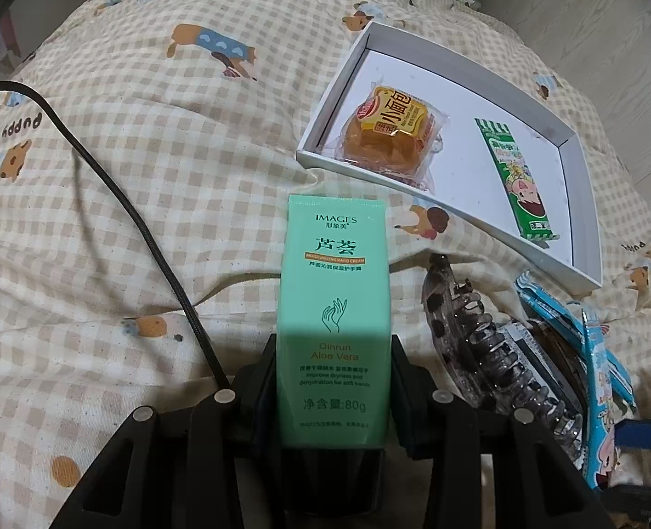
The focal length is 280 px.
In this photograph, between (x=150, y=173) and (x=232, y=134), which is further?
(x=232, y=134)

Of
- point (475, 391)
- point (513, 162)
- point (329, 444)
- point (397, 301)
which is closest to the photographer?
point (329, 444)

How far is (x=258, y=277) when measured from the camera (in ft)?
0.42

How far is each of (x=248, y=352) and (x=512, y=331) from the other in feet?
0.44

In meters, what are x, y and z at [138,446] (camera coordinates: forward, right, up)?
(0.050, -0.050, -0.047)

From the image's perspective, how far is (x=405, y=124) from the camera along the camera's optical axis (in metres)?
0.15

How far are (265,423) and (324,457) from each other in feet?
0.07

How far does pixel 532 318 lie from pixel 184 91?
267 mm

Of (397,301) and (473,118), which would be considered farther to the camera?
(473,118)

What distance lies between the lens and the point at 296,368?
89 millimetres

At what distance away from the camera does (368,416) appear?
8.2 centimetres

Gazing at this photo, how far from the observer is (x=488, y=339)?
0.364 ft

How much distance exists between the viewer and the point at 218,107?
14.7 cm

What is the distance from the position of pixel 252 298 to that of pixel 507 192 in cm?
21.3

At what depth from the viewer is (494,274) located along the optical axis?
0.484 ft

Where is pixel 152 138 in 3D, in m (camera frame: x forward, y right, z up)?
(0.124, -0.096, 0.071)

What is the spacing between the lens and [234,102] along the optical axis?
6.01 inches

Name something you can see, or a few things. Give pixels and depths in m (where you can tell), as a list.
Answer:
- mint-green hand cream tube [335, 322]: 0.099 m
- shallow white box lid [582, 216]
- small wrapped bun [390, 136]: 0.149 m
- checked puppy-print bedspread [155, 152]: 0.124 m
- green snack stick packet [516, 180]: 0.192 m
